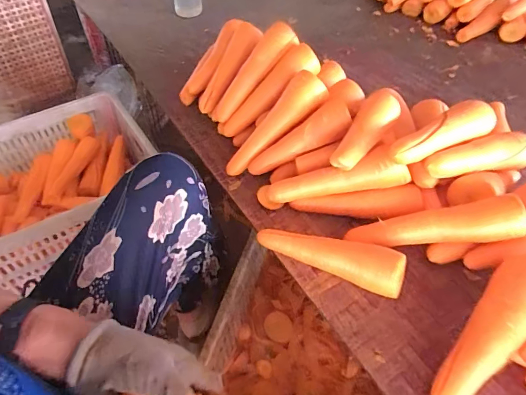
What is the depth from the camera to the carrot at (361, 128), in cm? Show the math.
Edge pixels: (393, 92), (332, 166)
Physical size across the line of sight: about 13.9 cm
Size in pixels = sqrt((393 - 332)^2 + (166 - 92)^2) = 96 px
Focal length: about 360 px
Depth = focal length * physical size / size in pixels = 360 * 13.9 / 96 = 52.1 cm
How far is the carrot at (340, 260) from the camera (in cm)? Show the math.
Edge pixels: (260, 230), (404, 278)
Physical size across the line of sight: about 20.4 cm
Size in pixels = sqrt((404 - 260)^2 + (278 - 230)^2) = 152 px
Depth = focal length * physical size / size in pixels = 360 * 20.4 / 152 = 48.3 cm
